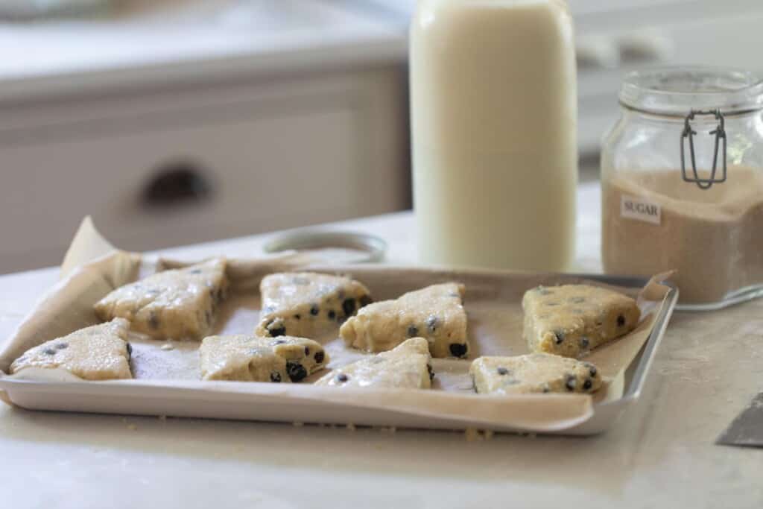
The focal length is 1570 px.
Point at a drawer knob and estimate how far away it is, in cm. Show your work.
Location: (178, 185)
Edge pixels: (144, 191), (209, 180)
Size in pixels = √((209 - 144)² + (191 - 180)²) = 66 px
Actual size ≈ 7.7 cm
Depth = focal length × actual size / size in pixels = 1570 × 7.7 / 66 = 183.2 cm
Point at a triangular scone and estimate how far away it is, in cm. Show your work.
Location: (171, 301)
Edge pixels: (97, 315), (226, 289)
Size in pixels = √((226 - 97)² + (315 - 289)²) = 132 px
Actual size ≈ 9.3 cm
Depth = focal length × actual size / size in pixels = 1570 × 9.3 / 132 = 110.6 cm
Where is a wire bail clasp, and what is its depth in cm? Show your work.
Location: (691, 149)
Edge pixels: (702, 188), (704, 109)
Size in pixels = √((704 - 702)² + (188 - 109)²) = 79 px
Actual size ≈ 5.5 cm
Depth = focal length × actual size / size in pixels = 1570 × 5.5 / 79 = 109.3 cm
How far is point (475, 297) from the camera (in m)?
1.15
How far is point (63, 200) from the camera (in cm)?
176.5
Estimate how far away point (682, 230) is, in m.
1.11
